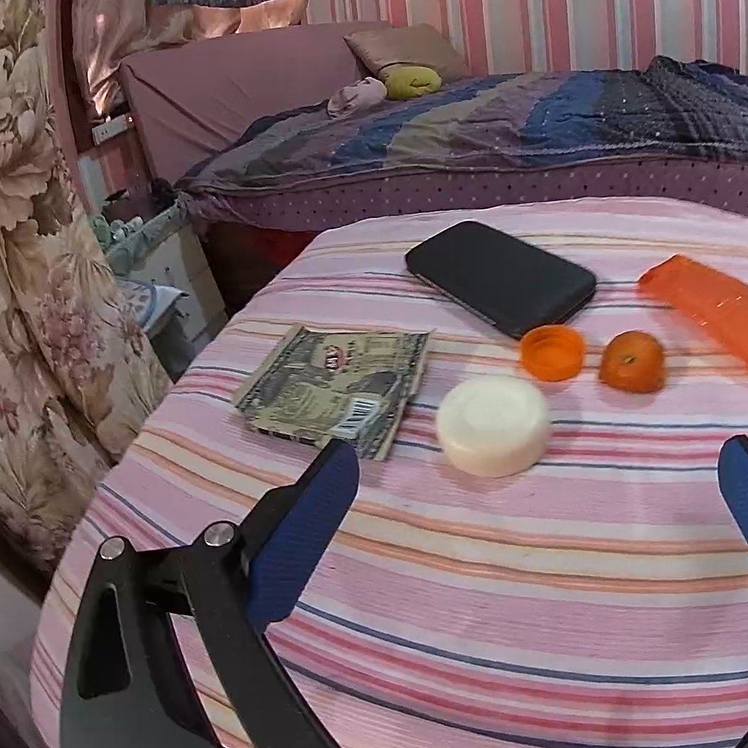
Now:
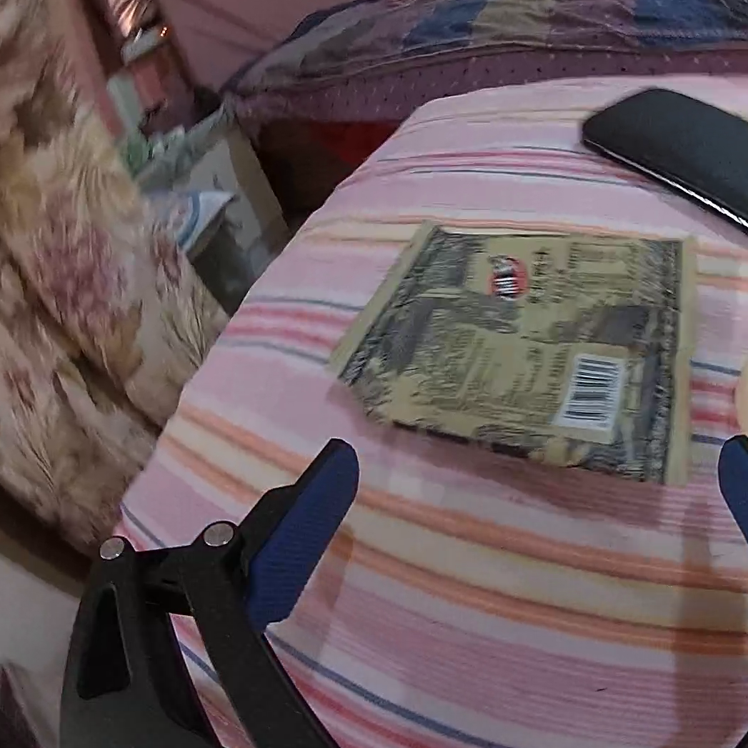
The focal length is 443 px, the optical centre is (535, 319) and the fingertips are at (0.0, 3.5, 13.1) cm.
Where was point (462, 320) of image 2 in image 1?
[303, 380]
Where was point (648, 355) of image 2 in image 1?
[391, 399]
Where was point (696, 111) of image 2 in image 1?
[487, 237]
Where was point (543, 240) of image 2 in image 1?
[354, 336]
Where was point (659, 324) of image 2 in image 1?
[401, 382]
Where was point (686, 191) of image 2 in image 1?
[456, 299]
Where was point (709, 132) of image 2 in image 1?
[487, 254]
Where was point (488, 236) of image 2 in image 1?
[328, 334]
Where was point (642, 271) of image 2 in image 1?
[400, 352]
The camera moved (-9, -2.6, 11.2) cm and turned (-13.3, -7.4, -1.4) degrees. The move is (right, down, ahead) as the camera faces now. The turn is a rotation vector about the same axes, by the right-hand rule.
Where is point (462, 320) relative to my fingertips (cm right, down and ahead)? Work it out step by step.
Match in image 1: (303, 380)
Lens distortion: too large to triangulate
Depth ≈ 16.2 cm
Right of the camera = (x - centre x) × depth / focal length = (462 - 535) × 16.2 / 443 = -2.7 cm
Down from the camera = (y - centre y) × depth / focal length = (320 - 319) × 16.2 / 443 = 0.0 cm
From the fingertips = (right, down, depth) - fingertips = (-2.7, 0.0, 16.2) - (0.0, 3.5, 13.1) = (-2.7, -3.5, 3.1) cm
Between the fingers? no
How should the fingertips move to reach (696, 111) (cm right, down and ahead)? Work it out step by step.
Match in image 1: (487, 237)
Lens distortion: too large to triangulate
Depth ≈ 23.4 cm
Right of the camera ≈ 9.7 cm
Down from the camera ≈ -12.6 cm
From the fingertips = (right, down, depth) - fingertips = (9.7, -12.6, 23.4) - (0.0, 3.5, 13.1) = (9.7, -16.1, 10.3) cm
Between the fingers? no
